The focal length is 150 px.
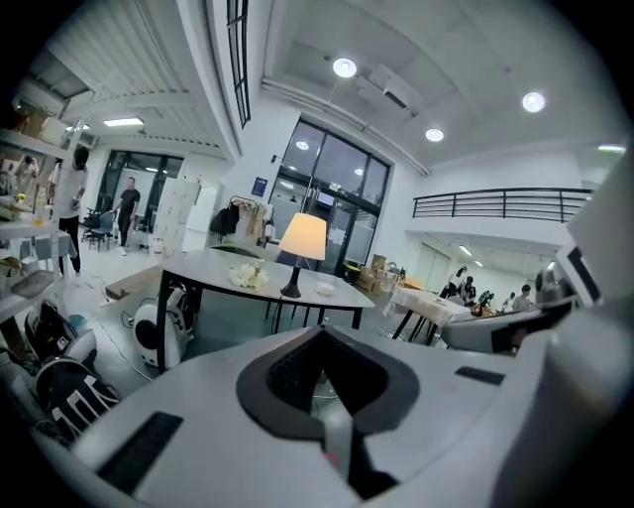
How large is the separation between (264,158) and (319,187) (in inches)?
65.95

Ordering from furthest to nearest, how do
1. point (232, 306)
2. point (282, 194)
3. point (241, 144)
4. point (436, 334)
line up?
point (282, 194) → point (241, 144) → point (436, 334) → point (232, 306)

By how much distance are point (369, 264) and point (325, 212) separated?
2218 mm

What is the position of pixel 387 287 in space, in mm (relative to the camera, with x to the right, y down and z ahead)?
(2282, 1169, 4667)

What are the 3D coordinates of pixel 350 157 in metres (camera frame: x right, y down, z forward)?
(1.013, -3.114, 4.384)

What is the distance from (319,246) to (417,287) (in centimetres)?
571.2

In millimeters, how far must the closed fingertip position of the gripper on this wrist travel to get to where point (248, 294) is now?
573

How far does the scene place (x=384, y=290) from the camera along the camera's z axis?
464.5 cm

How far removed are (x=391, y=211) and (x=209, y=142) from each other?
5.600 meters

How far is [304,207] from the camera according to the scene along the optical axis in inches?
156.77

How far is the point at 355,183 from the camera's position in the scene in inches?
178.51

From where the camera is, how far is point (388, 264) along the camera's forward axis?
14.993 feet

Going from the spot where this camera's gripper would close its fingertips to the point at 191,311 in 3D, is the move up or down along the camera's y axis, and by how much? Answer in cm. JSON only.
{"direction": "down", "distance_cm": 40.8}

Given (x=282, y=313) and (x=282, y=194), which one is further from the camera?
(x=282, y=194)

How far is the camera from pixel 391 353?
6.3 centimetres

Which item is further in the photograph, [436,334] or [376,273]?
[376,273]

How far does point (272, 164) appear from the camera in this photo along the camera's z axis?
3405mm

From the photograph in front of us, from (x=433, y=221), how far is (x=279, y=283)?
539.2cm

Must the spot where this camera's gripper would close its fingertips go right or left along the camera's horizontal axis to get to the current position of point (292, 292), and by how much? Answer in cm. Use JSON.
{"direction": "left", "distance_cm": 12.9}

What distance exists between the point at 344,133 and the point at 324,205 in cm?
245.1

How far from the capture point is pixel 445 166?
3.928 meters

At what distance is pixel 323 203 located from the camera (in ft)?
14.022

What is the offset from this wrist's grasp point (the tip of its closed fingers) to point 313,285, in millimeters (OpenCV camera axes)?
(-44, 154, 814)

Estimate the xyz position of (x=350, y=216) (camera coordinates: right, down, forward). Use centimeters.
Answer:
(98.5, -112.9, 464.9)

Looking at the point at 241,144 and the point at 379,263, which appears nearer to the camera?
the point at 241,144

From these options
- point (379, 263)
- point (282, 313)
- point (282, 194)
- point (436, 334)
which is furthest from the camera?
point (379, 263)

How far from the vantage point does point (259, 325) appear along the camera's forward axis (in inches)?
55.65
